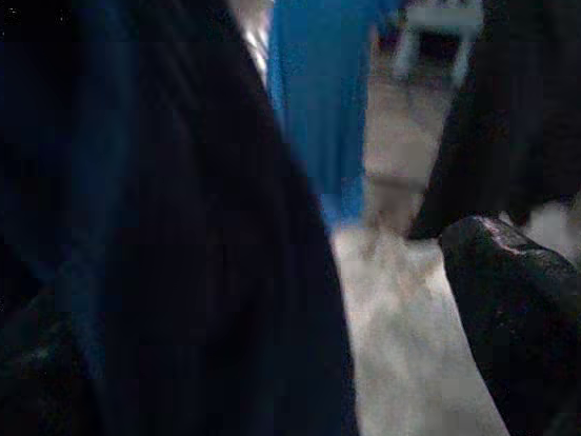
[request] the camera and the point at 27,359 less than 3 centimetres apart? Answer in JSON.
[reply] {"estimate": false}
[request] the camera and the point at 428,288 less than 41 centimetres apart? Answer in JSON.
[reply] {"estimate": false}
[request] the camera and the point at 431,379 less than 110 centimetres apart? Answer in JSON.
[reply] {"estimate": true}
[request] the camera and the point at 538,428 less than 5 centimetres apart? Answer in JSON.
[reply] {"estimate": false}
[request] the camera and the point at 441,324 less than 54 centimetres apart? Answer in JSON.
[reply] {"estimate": false}
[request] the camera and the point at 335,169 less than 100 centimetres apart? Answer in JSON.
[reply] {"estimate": true}
